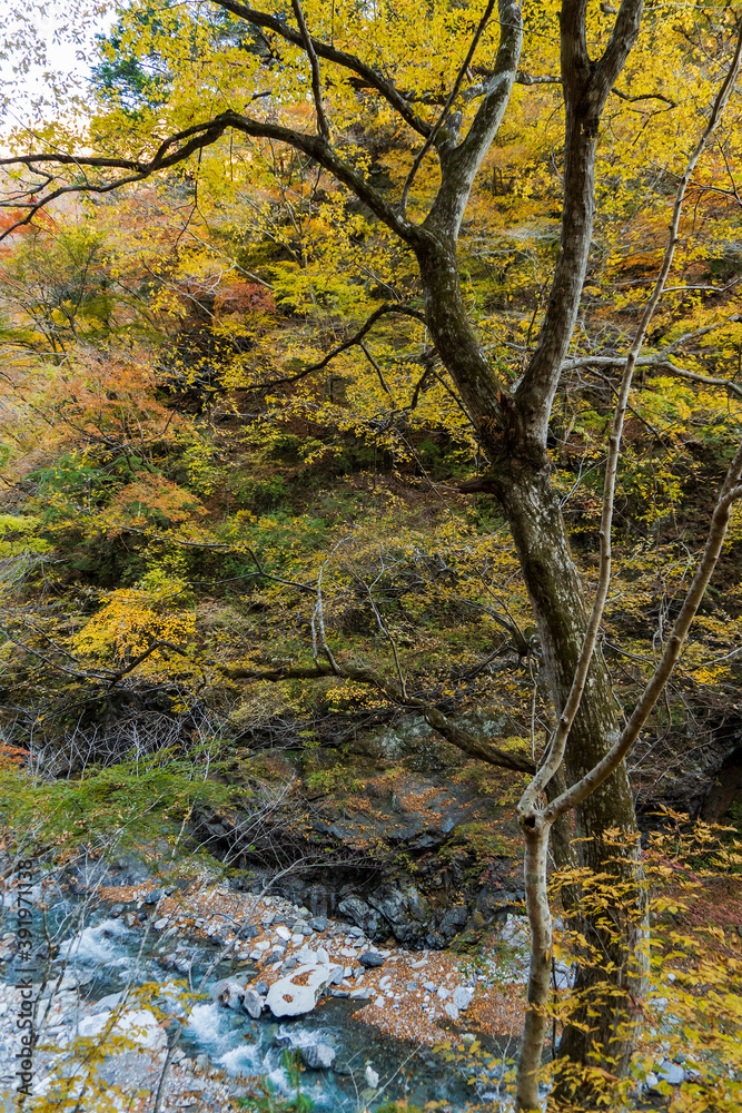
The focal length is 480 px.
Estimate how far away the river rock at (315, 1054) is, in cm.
468.0
